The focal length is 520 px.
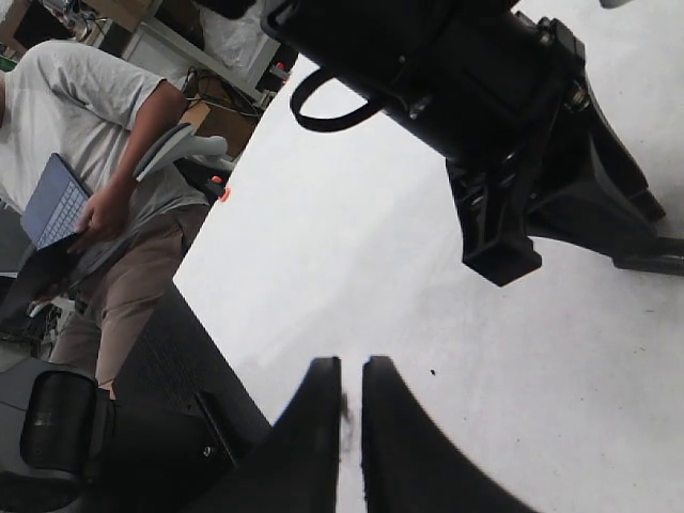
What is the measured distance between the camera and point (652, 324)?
252 millimetres

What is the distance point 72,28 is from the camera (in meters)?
1.522

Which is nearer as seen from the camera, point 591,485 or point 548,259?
point 591,485

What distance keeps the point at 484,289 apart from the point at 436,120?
164mm

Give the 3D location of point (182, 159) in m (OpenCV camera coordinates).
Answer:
(-0.402, -0.167, 1.215)

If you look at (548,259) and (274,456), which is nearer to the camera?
(274,456)

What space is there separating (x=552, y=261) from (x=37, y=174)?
4.091ft

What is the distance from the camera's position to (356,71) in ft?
0.581

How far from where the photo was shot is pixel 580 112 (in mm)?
196

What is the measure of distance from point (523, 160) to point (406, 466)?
139mm

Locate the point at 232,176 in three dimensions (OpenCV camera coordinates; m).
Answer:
(-0.154, -0.069, 0.654)

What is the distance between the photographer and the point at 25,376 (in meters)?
0.383

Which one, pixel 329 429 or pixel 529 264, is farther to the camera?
pixel 529 264

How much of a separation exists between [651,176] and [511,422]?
0.150 m

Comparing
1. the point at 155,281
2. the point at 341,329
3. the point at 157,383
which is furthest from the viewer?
the point at 155,281

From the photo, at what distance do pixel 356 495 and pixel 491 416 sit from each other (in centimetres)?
10.7

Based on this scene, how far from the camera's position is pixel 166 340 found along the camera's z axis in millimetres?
606

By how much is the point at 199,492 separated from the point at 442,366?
0.239m

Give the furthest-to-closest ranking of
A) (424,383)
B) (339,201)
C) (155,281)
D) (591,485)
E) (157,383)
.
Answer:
(155,281) > (157,383) > (339,201) > (424,383) > (591,485)

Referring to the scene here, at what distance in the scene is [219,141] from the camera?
120.2cm

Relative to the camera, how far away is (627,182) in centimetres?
23.5

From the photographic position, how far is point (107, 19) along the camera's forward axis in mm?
1462

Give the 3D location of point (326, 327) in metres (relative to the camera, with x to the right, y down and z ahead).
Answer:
(-0.024, 0.076, 0.416)
